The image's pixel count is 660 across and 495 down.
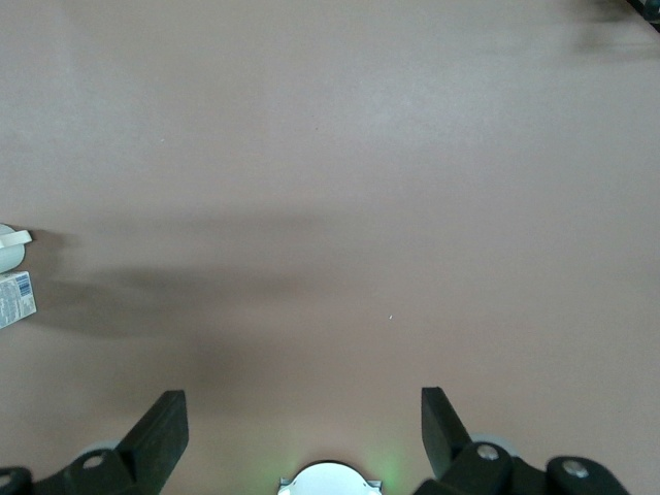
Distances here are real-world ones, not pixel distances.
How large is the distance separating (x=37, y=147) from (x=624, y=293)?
3.081ft

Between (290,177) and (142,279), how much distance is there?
0.298 metres

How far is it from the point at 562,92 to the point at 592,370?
0.447 meters

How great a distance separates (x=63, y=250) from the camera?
64.5cm

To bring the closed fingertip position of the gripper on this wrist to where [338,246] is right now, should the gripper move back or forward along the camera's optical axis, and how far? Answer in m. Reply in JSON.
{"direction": "forward", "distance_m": 0.460}

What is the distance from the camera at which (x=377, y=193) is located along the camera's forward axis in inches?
23.68

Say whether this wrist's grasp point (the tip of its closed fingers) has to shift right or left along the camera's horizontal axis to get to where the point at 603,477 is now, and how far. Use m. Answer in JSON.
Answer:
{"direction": "right", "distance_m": 0.074}

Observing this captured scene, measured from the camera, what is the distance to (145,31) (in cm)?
56.1

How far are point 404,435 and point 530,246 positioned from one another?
1.270ft

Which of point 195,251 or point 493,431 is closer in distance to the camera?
point 195,251

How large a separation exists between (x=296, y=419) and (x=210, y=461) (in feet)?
0.617

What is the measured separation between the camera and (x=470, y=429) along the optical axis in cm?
69.1

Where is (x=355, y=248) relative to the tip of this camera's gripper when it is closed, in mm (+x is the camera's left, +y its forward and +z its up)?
(-46, 460, 61)

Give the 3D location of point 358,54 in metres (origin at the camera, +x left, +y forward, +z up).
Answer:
(-0.036, 0.556, 0.273)

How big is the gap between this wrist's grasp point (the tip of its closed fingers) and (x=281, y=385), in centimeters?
55.7

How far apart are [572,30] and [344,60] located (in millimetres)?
311

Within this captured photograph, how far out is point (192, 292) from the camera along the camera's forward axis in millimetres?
653

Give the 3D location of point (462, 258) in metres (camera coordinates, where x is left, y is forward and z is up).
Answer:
(-0.202, 0.619, -0.014)

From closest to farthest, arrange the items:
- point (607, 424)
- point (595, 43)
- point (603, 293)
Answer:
point (595, 43), point (603, 293), point (607, 424)

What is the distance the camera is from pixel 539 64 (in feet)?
1.800

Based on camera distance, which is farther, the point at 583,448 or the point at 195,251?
the point at 583,448

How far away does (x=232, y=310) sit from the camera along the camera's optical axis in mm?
657

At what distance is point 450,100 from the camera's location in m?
0.566

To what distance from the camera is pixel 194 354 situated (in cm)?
68.0

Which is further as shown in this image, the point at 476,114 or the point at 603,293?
the point at 603,293

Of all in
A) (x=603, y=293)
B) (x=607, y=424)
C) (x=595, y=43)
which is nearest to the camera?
(x=595, y=43)

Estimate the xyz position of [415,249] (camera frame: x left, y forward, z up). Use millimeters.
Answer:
(-128, 619, 0)
